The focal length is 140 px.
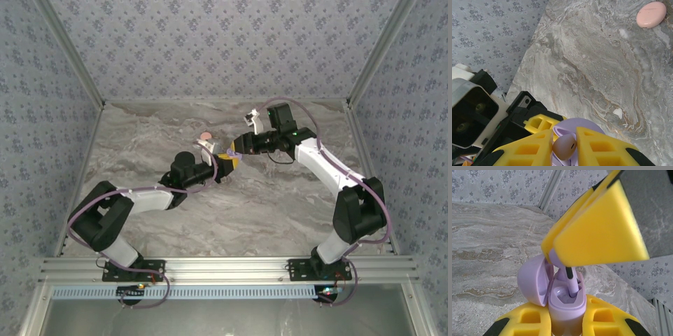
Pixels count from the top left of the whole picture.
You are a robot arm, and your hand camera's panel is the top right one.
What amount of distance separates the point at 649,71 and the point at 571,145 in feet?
0.781

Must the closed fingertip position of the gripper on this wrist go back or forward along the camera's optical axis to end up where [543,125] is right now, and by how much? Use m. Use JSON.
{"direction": "forward", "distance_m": 0.036}

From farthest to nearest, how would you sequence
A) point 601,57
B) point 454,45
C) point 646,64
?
1. point 454,45
2. point 601,57
3. point 646,64

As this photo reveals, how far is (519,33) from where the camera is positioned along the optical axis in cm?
65.4

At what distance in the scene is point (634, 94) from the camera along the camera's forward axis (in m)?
0.263

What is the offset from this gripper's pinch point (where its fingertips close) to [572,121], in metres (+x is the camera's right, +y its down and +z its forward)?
(0.006, -0.005, 0.013)

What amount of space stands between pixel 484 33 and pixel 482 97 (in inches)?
22.98

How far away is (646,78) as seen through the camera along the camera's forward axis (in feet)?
0.834

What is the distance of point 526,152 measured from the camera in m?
0.072

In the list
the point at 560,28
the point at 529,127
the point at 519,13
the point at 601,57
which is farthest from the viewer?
the point at 519,13

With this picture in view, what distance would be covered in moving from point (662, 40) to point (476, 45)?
25.78 inches

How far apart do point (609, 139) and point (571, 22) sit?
1.474 feet

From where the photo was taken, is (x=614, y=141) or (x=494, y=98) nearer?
(x=614, y=141)

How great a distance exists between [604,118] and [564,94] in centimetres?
14.2

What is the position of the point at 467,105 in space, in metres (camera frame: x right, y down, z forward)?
(-0.072, 0.017, 0.101)

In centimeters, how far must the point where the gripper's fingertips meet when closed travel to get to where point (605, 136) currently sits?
3.0

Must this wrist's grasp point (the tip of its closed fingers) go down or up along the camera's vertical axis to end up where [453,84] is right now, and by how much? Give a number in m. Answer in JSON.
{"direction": "up", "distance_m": 0.035}

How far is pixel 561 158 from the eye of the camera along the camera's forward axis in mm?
83

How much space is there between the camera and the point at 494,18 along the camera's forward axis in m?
0.571

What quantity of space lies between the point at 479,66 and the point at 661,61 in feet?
2.238

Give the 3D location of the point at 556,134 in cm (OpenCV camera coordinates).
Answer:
(-0.5, 4.3, 11.2)

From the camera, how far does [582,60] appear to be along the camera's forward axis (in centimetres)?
37.9

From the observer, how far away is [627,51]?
29.1 cm

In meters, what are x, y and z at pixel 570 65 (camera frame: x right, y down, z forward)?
(0.023, -0.054, 0.409)

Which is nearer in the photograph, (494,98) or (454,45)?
(494,98)

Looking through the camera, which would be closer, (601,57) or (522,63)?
(601,57)

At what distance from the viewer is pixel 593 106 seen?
322 mm
